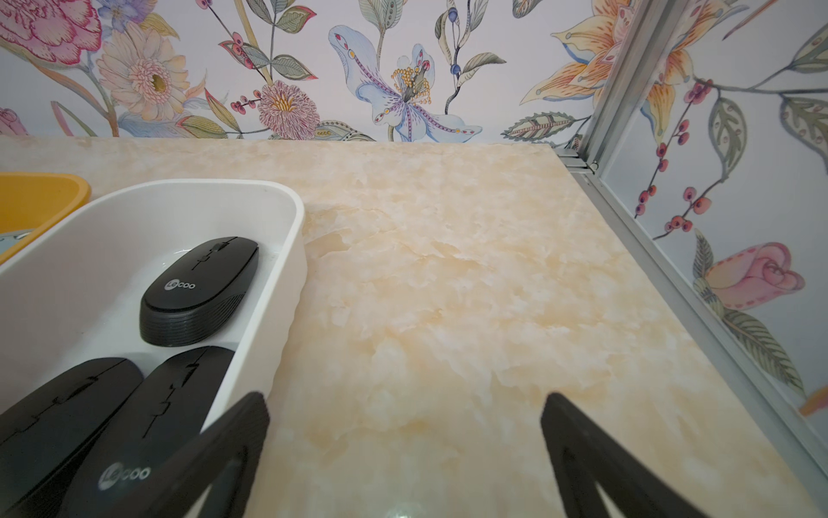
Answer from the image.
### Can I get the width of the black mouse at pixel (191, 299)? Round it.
around 2 inches

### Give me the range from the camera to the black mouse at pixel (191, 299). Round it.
around 8 inches

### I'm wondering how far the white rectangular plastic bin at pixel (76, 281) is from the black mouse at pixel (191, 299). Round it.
around 4 inches

